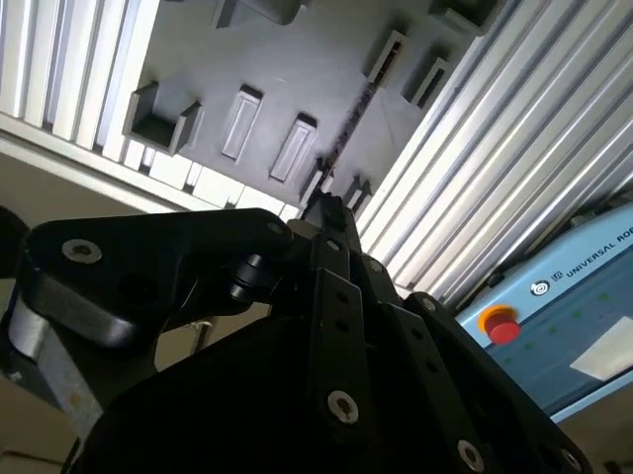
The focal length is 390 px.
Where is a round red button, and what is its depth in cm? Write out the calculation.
Position in the image: (501, 328)
Edges: (493, 314), (510, 341)
Size in the image = sqrt((510 - 493)**2 + (341 - 314)**2) = 32 px
Physical size ~ 2.9 cm
Depth = focal length * physical size / size in the image = 390 * 2.9 / 32 = 35.3 cm
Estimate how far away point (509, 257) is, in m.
0.38
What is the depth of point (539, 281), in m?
0.35
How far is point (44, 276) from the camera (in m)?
0.06
